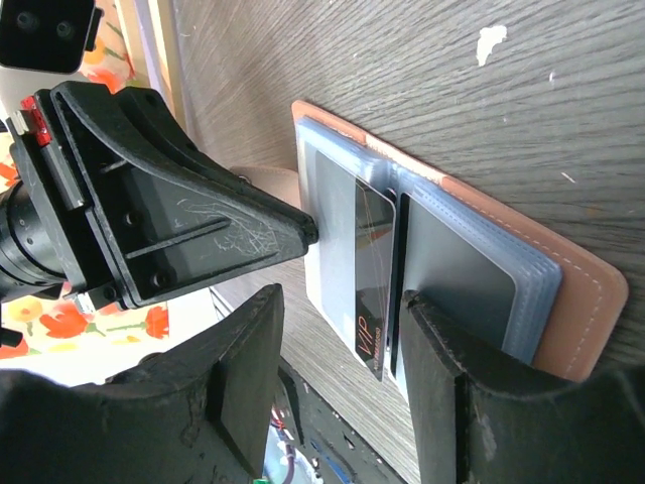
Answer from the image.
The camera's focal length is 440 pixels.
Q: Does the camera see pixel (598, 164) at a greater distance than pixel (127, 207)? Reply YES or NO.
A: NO
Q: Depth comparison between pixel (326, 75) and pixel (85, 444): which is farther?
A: pixel (326, 75)
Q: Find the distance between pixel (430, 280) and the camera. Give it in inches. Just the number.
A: 5.2
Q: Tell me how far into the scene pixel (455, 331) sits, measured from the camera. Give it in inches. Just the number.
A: 4.0
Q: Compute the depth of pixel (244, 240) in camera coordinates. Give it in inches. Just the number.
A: 7.4
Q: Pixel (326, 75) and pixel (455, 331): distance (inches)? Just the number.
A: 4.8
